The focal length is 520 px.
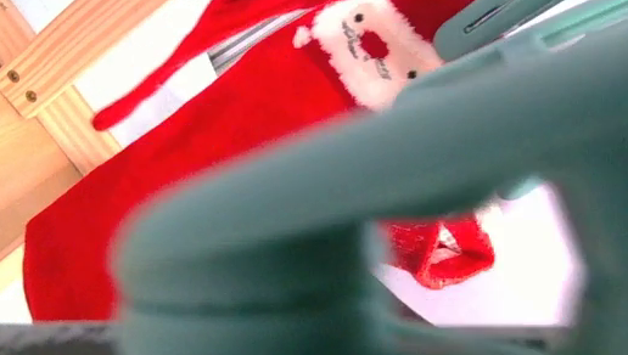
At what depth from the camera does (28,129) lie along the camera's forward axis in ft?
1.56

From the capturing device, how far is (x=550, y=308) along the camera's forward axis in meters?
0.77

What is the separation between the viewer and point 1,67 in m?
0.46

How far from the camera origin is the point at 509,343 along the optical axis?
0.03m

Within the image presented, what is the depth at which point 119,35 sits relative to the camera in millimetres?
432

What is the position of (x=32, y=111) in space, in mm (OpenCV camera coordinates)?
(-255, -60, 473)

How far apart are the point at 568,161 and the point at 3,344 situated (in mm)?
49

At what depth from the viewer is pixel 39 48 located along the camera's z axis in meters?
0.45

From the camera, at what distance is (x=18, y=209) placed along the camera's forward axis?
1.410 feet

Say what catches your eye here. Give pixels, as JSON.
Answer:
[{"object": "sock", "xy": [203, 164]}]

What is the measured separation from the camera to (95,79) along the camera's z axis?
1.976 ft

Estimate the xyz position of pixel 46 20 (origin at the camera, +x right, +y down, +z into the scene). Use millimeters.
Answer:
(-296, -175, 576)
